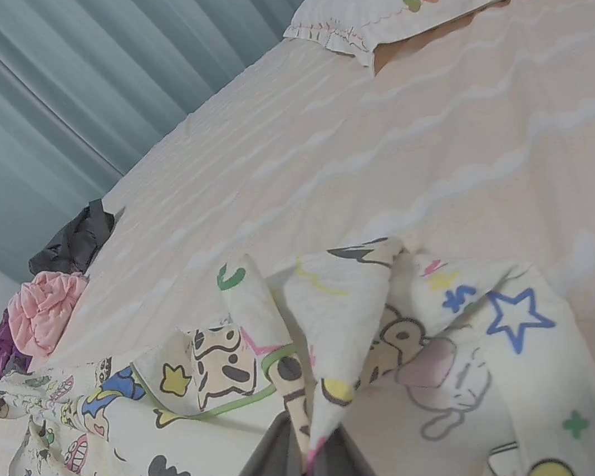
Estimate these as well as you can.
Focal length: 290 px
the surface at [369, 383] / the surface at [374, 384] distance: 0.3 centimeters.
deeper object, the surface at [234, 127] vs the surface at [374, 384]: The surface at [234, 127].
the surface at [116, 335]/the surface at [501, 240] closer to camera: The surface at [501, 240].
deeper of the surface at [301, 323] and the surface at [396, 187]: The surface at [396, 187].
